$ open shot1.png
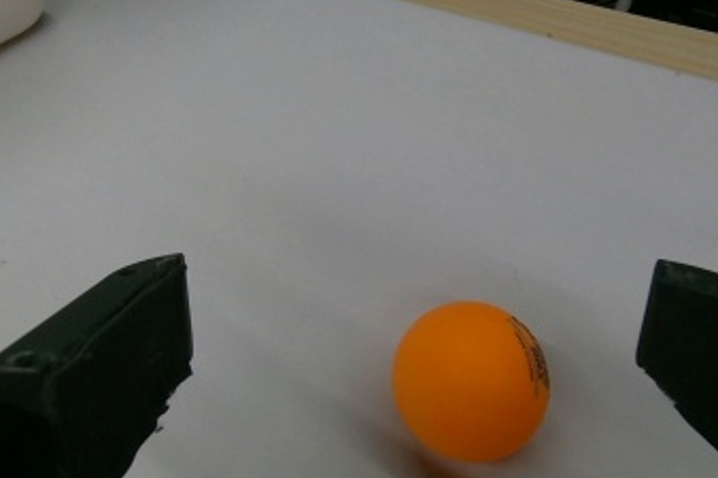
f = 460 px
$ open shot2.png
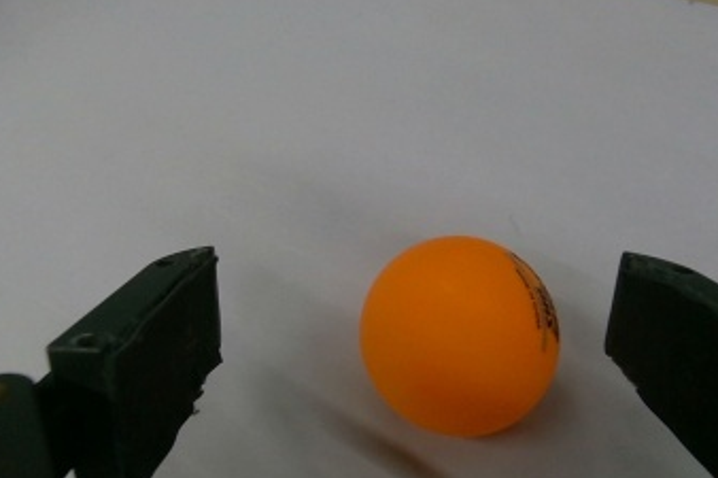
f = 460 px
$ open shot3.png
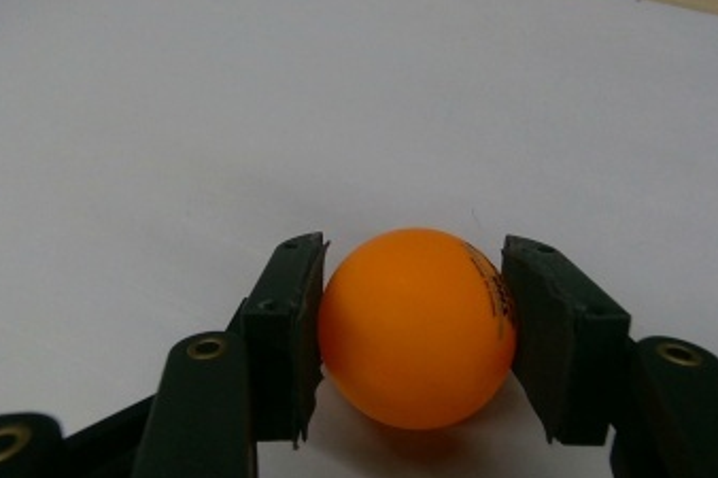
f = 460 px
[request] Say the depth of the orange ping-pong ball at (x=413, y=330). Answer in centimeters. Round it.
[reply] About 7 cm.
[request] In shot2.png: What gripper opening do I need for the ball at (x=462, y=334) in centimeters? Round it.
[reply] Roughly 4 cm.
